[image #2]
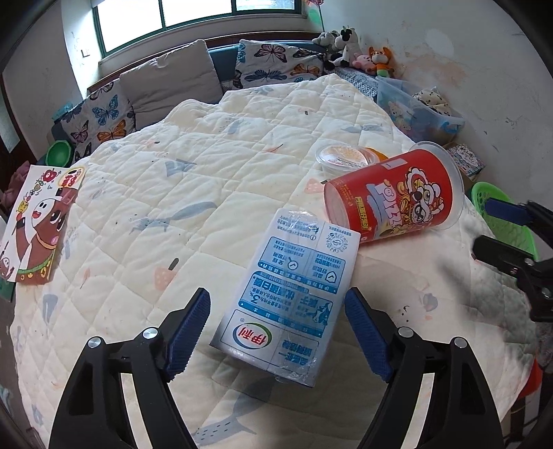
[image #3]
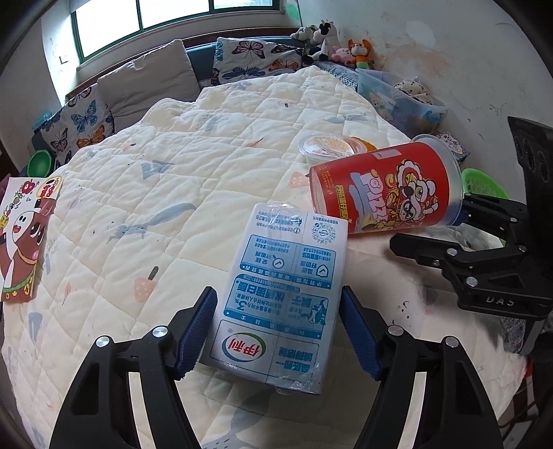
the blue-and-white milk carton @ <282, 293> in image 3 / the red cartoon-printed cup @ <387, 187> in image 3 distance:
9.8cm
